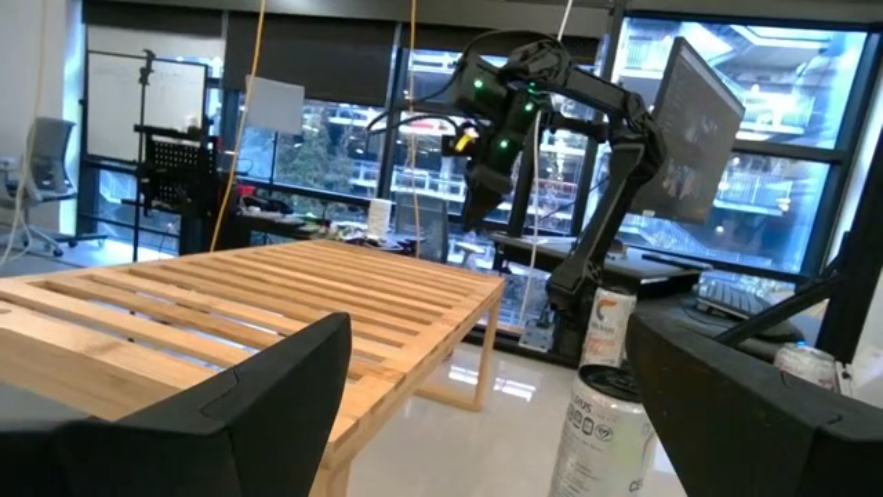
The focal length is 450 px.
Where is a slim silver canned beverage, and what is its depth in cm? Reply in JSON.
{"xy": [609, 435], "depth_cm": 27.6}
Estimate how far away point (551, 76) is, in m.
0.605
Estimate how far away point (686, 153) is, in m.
1.065
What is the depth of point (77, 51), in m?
3.828
